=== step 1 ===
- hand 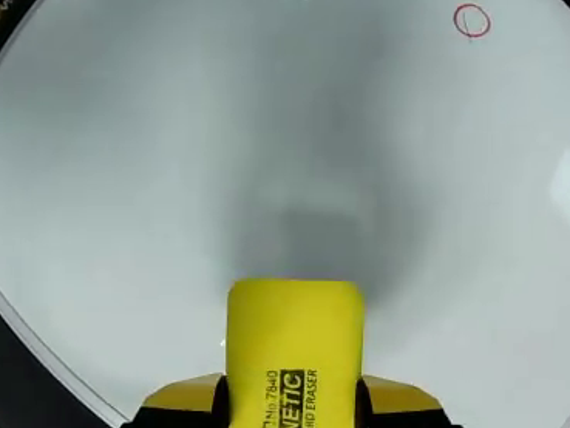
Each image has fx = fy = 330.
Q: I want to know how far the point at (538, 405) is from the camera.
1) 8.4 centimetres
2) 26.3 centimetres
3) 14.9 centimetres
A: 3) 14.9 centimetres
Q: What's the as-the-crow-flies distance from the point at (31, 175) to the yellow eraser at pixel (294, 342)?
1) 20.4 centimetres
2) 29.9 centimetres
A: 1) 20.4 centimetres
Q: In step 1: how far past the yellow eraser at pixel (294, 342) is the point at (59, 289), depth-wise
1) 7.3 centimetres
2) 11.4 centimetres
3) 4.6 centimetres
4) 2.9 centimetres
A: 1) 7.3 centimetres
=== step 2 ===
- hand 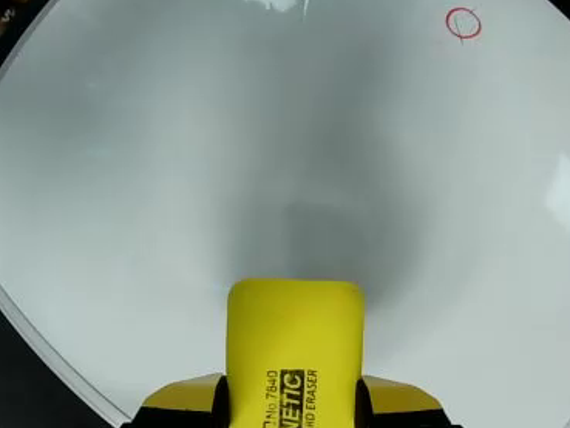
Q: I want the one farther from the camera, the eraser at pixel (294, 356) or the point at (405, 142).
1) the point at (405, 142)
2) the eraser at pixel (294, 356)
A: 1) the point at (405, 142)
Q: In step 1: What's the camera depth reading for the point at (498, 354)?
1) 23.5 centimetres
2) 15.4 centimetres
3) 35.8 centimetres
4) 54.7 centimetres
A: 2) 15.4 centimetres
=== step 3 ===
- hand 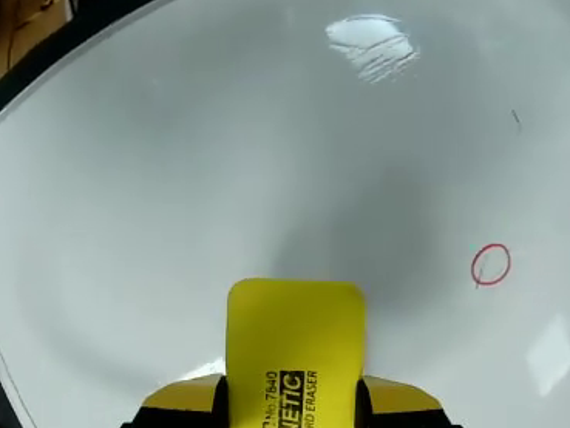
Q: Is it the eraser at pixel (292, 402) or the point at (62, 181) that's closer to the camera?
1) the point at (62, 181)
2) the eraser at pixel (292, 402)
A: 2) the eraser at pixel (292, 402)
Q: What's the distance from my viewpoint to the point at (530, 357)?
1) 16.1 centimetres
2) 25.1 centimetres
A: 1) 16.1 centimetres
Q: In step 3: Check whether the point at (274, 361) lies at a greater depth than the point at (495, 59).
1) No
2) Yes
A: 1) No
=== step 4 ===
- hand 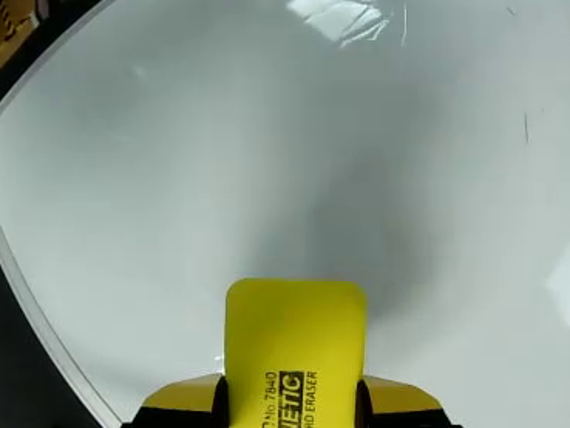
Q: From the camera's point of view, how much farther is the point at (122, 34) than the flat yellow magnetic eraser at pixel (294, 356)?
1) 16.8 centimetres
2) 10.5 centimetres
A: 2) 10.5 centimetres
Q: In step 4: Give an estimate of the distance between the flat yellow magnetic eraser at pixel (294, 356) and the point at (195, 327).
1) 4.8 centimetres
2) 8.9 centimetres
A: 2) 8.9 centimetres
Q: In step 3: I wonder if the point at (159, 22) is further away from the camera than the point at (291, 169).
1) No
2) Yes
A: 2) Yes
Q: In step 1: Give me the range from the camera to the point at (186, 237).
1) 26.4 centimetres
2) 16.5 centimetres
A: 2) 16.5 centimetres
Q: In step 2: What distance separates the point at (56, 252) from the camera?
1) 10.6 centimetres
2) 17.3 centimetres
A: 2) 17.3 centimetres
